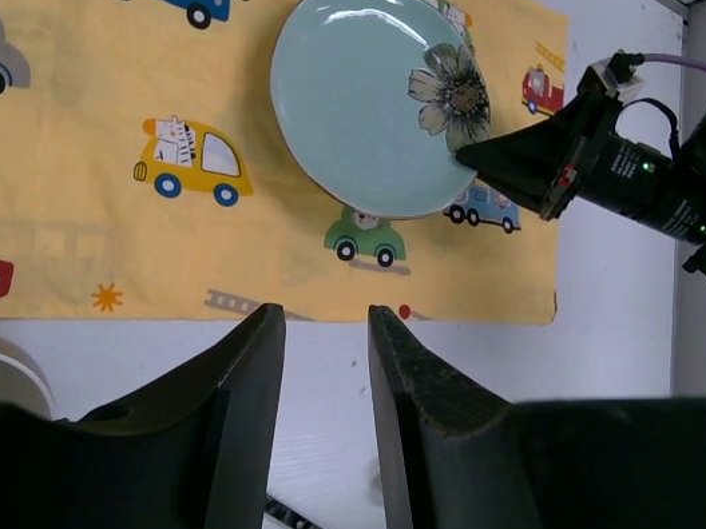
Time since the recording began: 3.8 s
Distance of the spot at pixel (130, 35) from the lens (millimetres)?
354

In terms of depth, which comes first from the camera: the spot at pixel (373, 44) or the yellow rectangular cloth mat located at (86, 237)?
yellow rectangular cloth mat located at (86, 237)

In this picture, how far from the camera is the spot at pixel (40, 397) (millimetres)?
247

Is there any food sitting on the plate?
No, there isn't.

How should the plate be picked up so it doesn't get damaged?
Grip the rim gently and keep it level.

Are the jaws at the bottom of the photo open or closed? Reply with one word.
Open

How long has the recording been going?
3.8 seconds

the depth at the round pale-green glazed plate located at (346, 90) (millimetres)?
423

